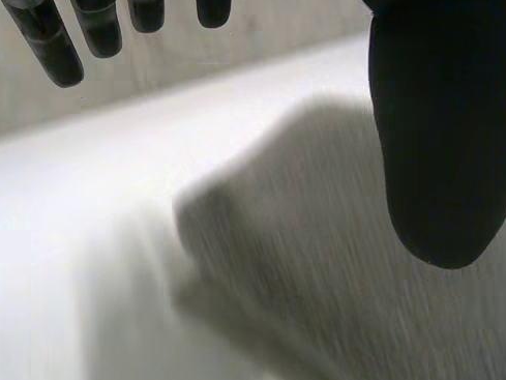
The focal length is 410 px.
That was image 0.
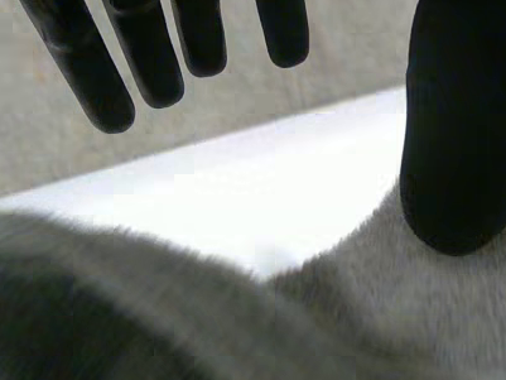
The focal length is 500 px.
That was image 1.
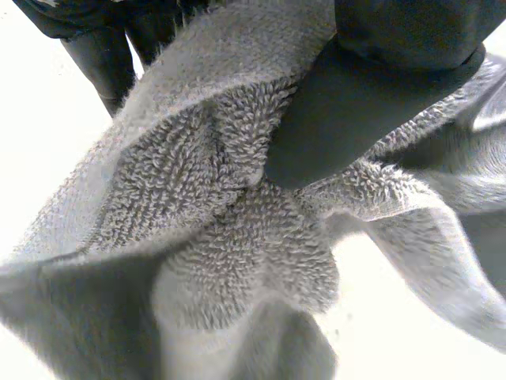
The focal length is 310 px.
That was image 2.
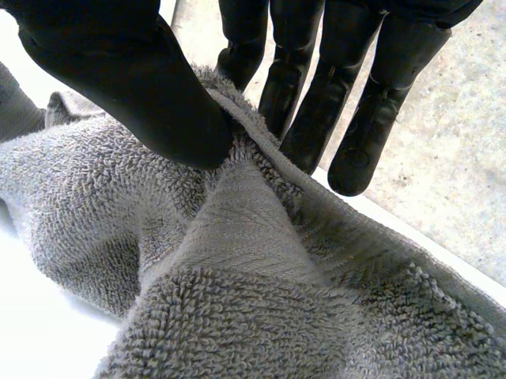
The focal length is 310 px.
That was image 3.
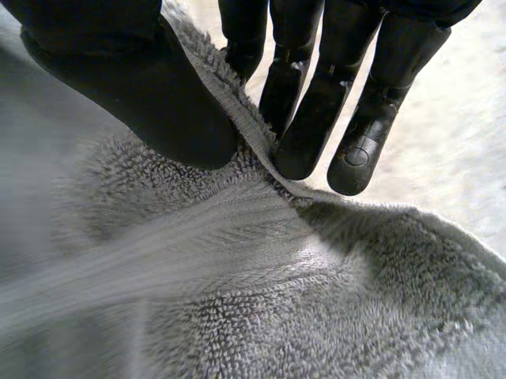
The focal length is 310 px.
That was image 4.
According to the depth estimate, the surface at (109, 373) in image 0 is 29.9 cm from the camera.
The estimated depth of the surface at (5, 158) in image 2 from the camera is 48.6 cm.
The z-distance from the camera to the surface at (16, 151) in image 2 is 49.3 cm.
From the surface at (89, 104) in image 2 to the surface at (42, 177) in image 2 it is 15.1 cm.
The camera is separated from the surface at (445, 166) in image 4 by 58.9 cm.
